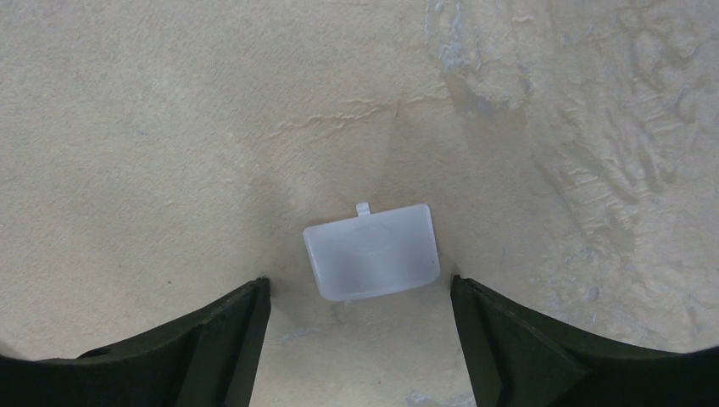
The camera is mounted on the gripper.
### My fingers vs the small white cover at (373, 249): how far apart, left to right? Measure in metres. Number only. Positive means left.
-0.005

